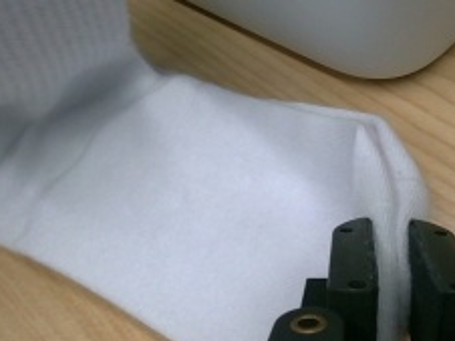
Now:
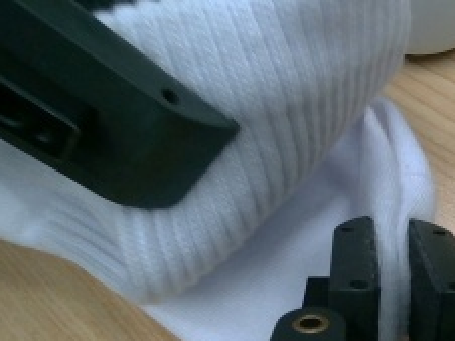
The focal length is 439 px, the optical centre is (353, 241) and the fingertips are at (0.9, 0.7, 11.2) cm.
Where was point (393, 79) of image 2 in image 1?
[357, 102]
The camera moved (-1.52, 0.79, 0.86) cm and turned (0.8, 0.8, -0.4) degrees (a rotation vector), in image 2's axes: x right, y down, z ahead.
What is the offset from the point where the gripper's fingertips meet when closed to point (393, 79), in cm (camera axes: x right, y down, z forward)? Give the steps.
Same point in image 1: (357, 102)
Lens distortion: small
Without the rotation = (357, 102) rotated by (-0.8, -0.8, 0.4) degrees = (352, 109)
Shift in x = 352 − 393 = -41 px
Pixels from centre = 352 − 353 = -1 px
Depth = (focal length × move right − pixels from centre × move ahead) / shift = (439 × (-1.52) − (-1) × 0.86) / (-41) = (-667.28 − (-0.86)) / (-41) = -666.42 / (-41) = 16.3 cm
Right of the camera = (x − centre x) × depth / focal length = (393 − 353) × 16.3 / 439 = 1.5 cm
Down from the camera = (y − centre y) × depth / focal length = (79 − 241) × 16.3 / 439 = -6.0 cm
From the fingertips = (right, down, depth) − fingertips = (1.5, -6.0, 16.3) − (0.9, 0.7, 11.2) = (0.6, -6.7, 5.1) cm
Is that point where the fingertips would close? no
